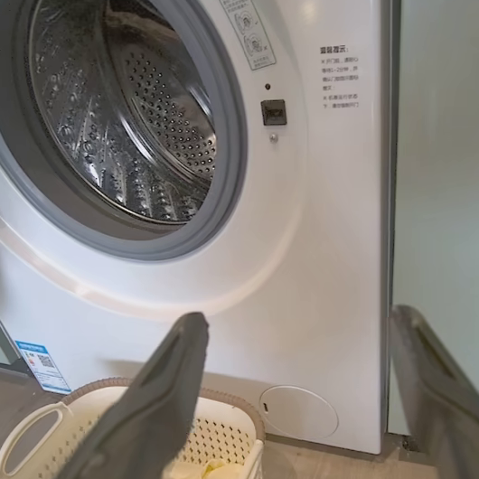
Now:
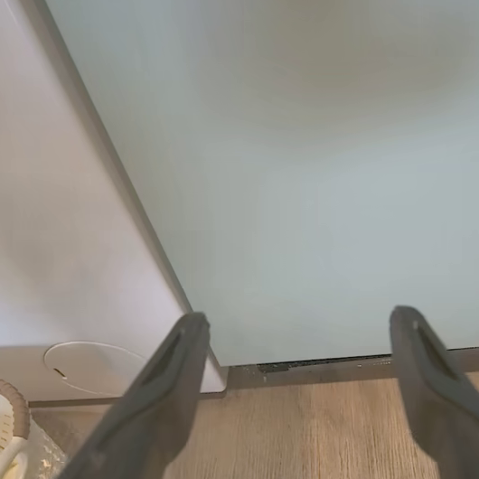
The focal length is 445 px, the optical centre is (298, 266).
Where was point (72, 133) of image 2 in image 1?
[374, 260]
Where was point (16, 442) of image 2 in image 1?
[259, 443]
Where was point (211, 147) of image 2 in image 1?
[451, 283]
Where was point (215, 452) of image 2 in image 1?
out of view
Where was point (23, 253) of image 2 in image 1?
[299, 319]
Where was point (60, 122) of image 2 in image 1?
[370, 253]
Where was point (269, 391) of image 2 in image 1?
[410, 465]
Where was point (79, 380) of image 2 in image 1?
[276, 416]
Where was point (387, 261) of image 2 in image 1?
out of view
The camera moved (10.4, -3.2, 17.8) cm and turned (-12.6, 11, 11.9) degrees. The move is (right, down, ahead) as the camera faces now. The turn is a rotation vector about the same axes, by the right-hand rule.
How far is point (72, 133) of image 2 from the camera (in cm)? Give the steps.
Same point in image 1: (374, 260)
Lens distortion: small
Without the rotation = (374, 260) rotated by (12.6, -11, -11.9) degrees = (276, 154)
Parallax in x = 276 − 72 = 204 px
Pixels from centre = 276 − 298 = -22 px
Depth = (focal length × move right − pixels from centre × move ahead) / parallax = (445 × 10.4 − (-22) × 17.8) / 204 = (4628 − (-391.6)) / 204 = 5019.6 / 204 = 24.6 cm
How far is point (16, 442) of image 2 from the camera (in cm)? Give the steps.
Same point in image 1: (259, 443)
Lens distortion: small
Without the rotation = (259, 443) rotated by (12.6, -11, -11.9) degrees = (203, 354)
Parallax in x = 203 − 16 = 187 px
Pixels from centre = 203 − 298 = -95 px
Depth = (focal length × move right − pixels from centre × move ahead) / parallax = (445 × 10.4 − (-95) × 17.8) / 187 = (4628 − (-1691)) / 187 = 6319 / 187 = 33.8 cm
